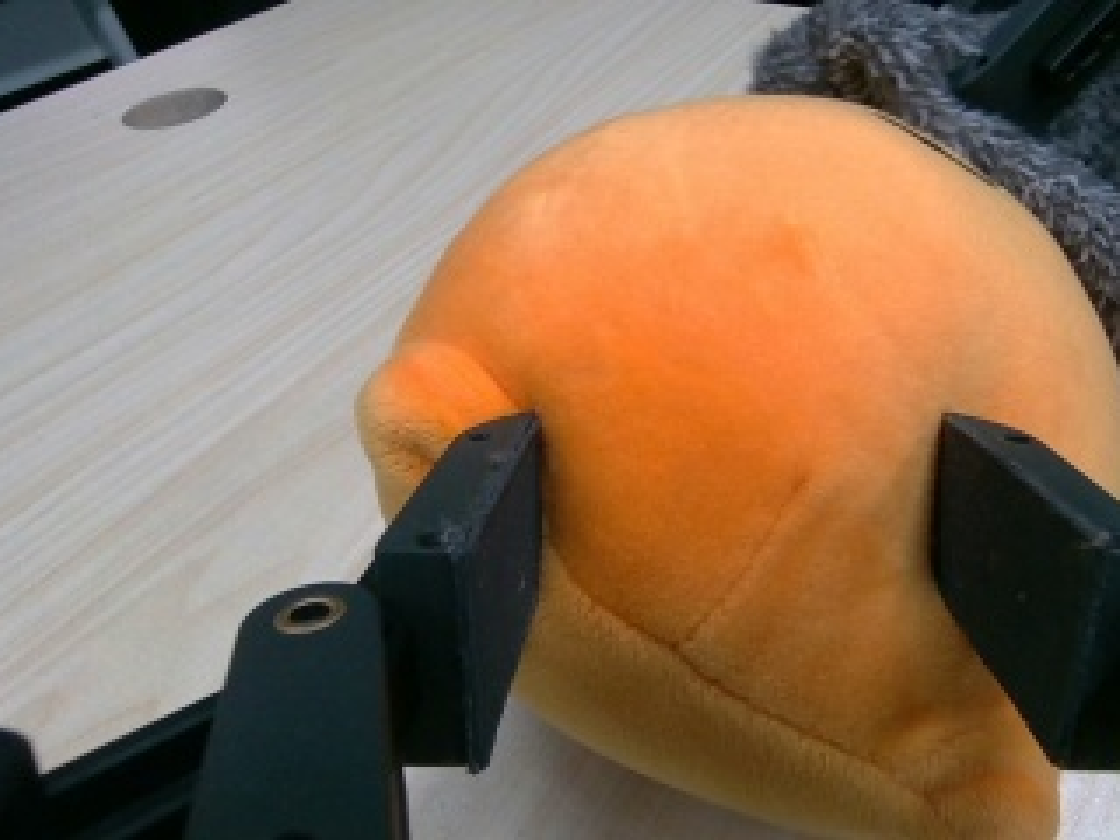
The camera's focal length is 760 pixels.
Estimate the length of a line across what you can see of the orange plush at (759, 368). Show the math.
Physical size ≈ 9.3 cm
Edges: (672, 782), (817, 100)
Apparent size = √((817 − 672)² + (782 − 100)²) = 697 px
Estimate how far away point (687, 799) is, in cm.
14.3
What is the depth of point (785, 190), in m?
0.094
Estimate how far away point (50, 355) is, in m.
0.248
